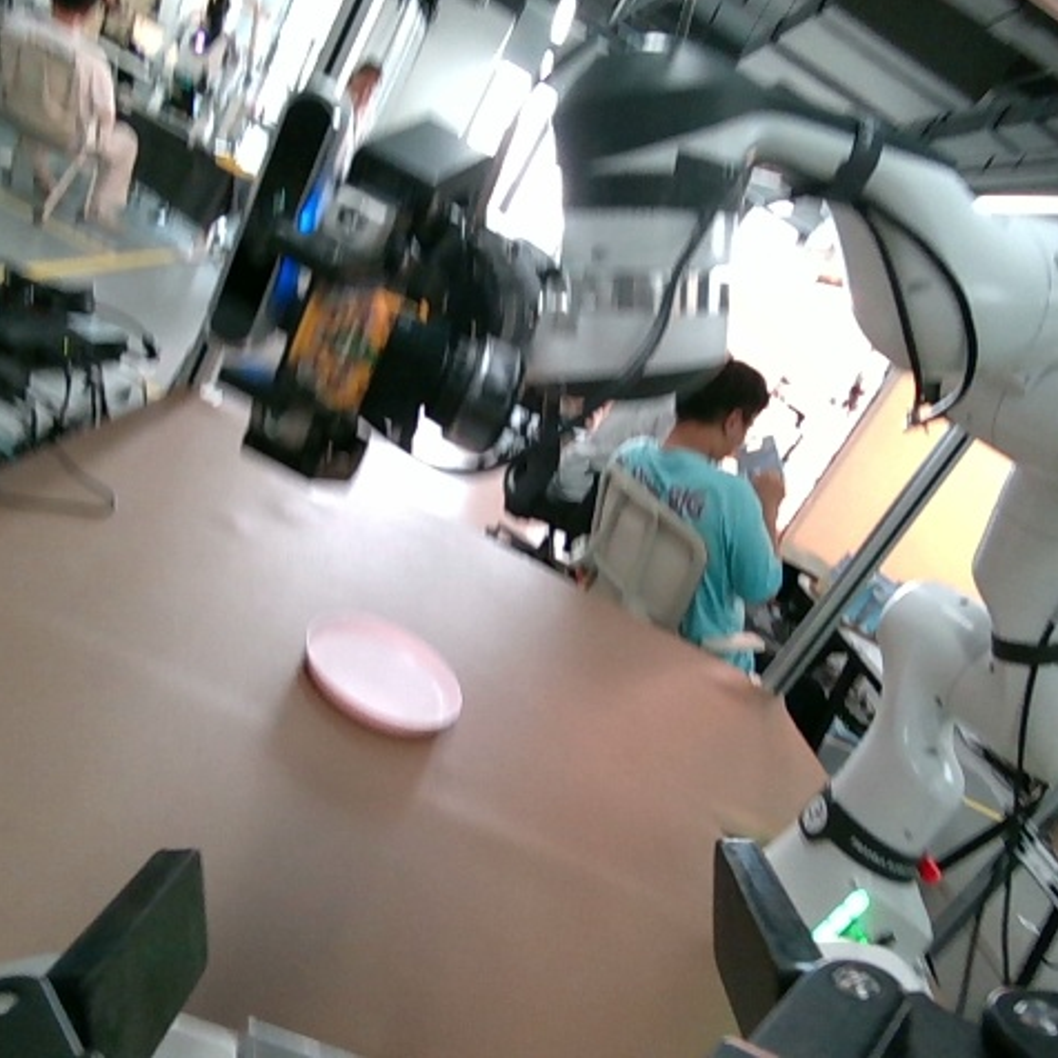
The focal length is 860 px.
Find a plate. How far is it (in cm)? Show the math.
Position in the image: (370, 667)
Edge pixels: (308, 638), (459, 714)
Span in pixels = sqrt((459 - 308)**2 + (714 - 638)**2) = 169 px
Real span ~ 18.7 cm
Distance from the camera = focal length * real span / span in pixels = 860 * 18.7 / 169 = 95.2 cm
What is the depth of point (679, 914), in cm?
88.4
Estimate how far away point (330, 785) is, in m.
0.783
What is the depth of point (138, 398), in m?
1.380
